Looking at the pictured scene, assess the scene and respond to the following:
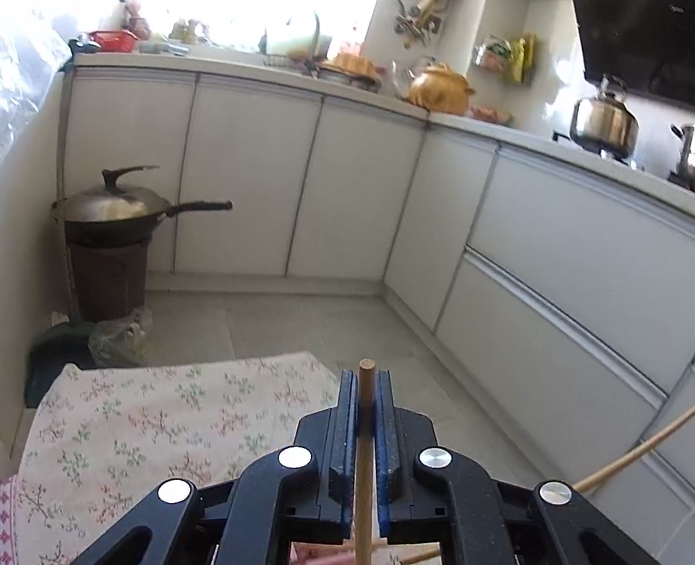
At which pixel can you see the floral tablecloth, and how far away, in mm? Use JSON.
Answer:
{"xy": [137, 430], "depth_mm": 441}

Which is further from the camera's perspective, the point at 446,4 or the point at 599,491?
the point at 446,4

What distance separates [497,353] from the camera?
0.994 metres

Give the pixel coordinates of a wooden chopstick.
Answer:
[365,480]

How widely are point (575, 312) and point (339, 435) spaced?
33.95 inches

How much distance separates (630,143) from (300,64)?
1.263 m

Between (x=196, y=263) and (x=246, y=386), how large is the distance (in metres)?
0.789

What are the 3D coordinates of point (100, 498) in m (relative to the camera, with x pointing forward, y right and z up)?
(0.335, -0.298, -0.253)

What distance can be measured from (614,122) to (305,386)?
1101 mm

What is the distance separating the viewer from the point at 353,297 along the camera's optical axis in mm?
1567

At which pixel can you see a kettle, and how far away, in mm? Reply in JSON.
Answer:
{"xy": [605, 121], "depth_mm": 878}

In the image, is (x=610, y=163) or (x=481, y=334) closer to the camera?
(x=610, y=163)

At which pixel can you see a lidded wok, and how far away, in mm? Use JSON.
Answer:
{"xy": [118, 211], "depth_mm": 795}

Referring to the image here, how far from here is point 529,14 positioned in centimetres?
140.7

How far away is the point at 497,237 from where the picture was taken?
1.012 metres

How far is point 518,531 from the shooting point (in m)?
0.059

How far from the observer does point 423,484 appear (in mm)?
72

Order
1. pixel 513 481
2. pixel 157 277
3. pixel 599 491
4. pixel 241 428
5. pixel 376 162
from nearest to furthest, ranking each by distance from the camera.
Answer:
pixel 241 428 < pixel 599 491 < pixel 513 481 < pixel 157 277 < pixel 376 162

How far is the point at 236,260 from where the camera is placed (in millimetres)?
1300

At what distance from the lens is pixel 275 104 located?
1092 mm

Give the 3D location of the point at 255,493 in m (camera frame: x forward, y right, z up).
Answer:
(0.065, -0.018, -0.040)
